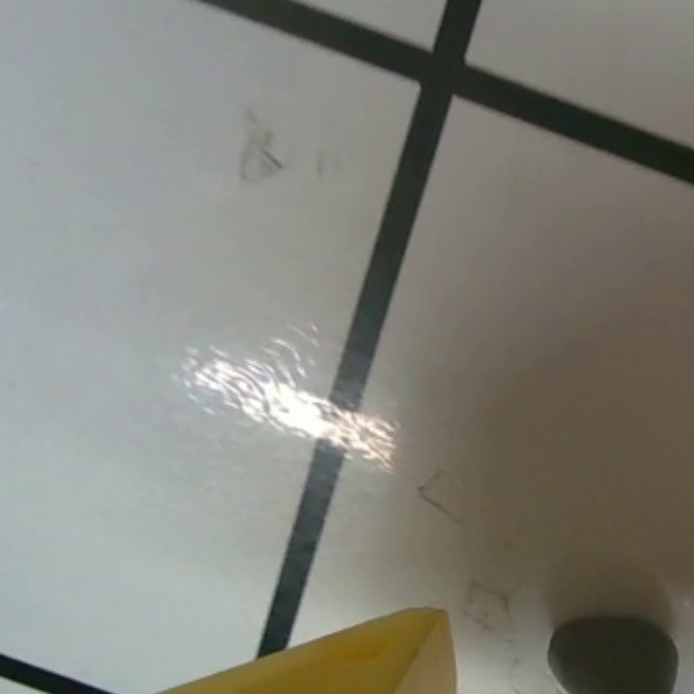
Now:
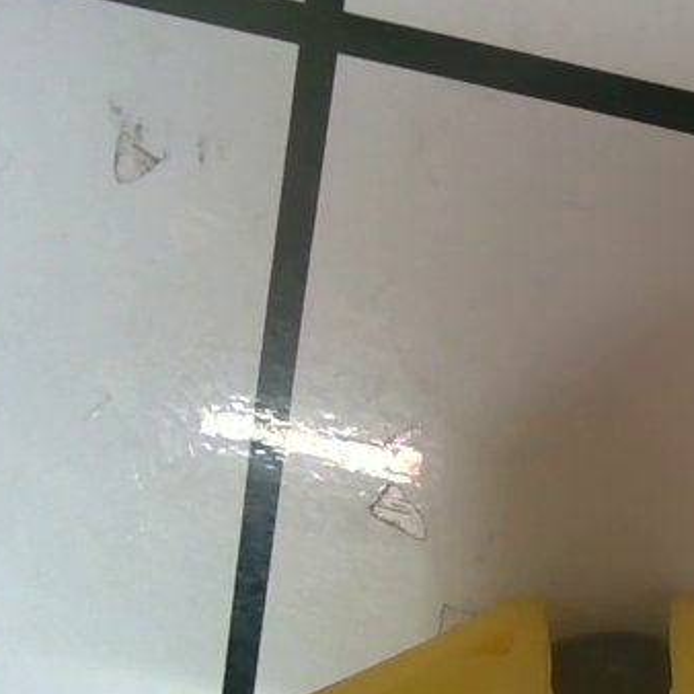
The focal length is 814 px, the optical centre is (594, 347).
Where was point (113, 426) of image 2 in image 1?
[203, 388]
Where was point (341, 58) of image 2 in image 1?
[456, 100]
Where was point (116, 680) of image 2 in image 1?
[167, 612]
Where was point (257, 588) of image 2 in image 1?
[308, 547]
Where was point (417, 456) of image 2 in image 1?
[467, 450]
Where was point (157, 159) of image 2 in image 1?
[280, 164]
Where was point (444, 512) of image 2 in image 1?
[485, 501]
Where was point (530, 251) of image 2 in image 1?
[594, 287]
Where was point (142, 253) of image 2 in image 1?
[254, 243]
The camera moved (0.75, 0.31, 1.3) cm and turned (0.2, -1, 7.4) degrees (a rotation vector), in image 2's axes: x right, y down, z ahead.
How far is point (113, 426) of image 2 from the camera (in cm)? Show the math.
Same point in image 1: (203, 388)
Lens distortion: small
With the camera's turn undone = (203, 388) rotated by (-0.2, 1, -7.4) degrees = (229, 439)
Parallax in x = 229 − 113 = 116 px
Pixels from centre = 229 − 594 = -365 px
Depth = (focal length × move right − pixels from centre × move ahead) ÷ parallax = (814 × 0.75 − (-365) × 1.3) ÷ 116 = (610.5 − (-474.5)) ÷ 116 = 1085 ÷ 116 = 9.4 cm
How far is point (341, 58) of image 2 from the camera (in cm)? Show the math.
Same point in image 1: (456, 100)
Lens distortion: small
With the camera's turn undone = (456, 100) rotated by (-0.2, 1, -7.4) degrees = (440, 123)
Parallax in x = 440 − 341 = 99 px
Pixels from centre = 440 − 594 = -154 px
Depth = (focal length × move right − pixels from centre × move ahead) ÷ parallax = (814 × 0.75 − (-154) × 1.3) ÷ 99 = (610.5 − (-200.2)) ÷ 99 = 810.7 ÷ 99 = 8.2 cm
